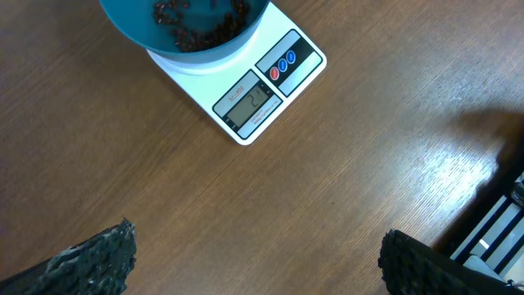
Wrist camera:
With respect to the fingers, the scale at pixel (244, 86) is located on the left.
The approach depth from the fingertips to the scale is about 24.6 centimeters.
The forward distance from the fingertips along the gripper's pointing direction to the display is 24.1 centimeters.
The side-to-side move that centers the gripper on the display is 0.8 centimeters left.
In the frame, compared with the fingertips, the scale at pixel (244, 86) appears higher.
